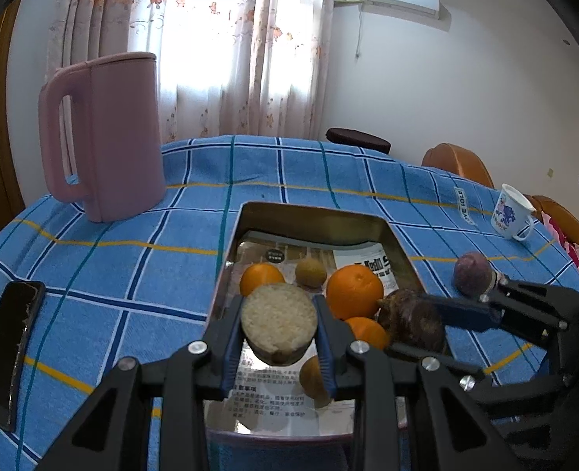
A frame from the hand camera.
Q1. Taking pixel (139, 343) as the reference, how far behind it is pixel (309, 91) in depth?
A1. 1745 millimeters

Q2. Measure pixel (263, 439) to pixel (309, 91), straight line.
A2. 2283 millimeters

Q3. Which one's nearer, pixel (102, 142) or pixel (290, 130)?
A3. Pixel (102, 142)

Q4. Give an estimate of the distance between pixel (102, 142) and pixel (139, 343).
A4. 225 millimeters

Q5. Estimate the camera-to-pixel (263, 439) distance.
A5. 71 millimeters

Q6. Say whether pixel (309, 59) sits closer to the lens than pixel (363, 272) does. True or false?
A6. False

